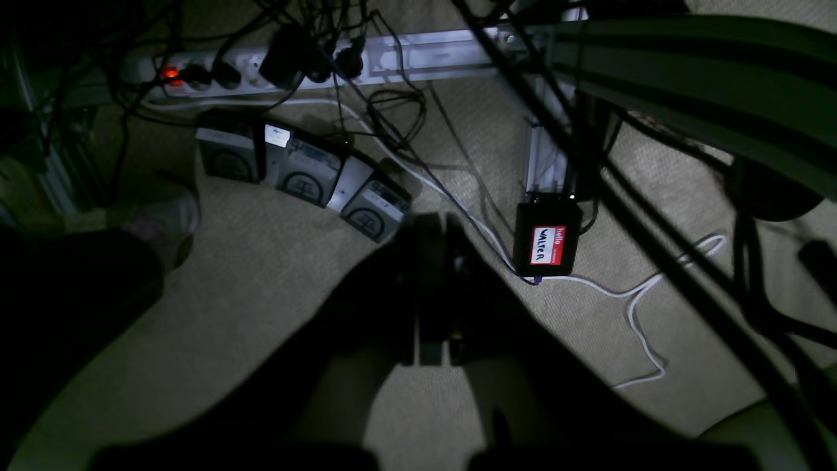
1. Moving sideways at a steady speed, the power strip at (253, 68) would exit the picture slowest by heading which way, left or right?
Right.
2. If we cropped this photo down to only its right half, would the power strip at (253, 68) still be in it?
No.
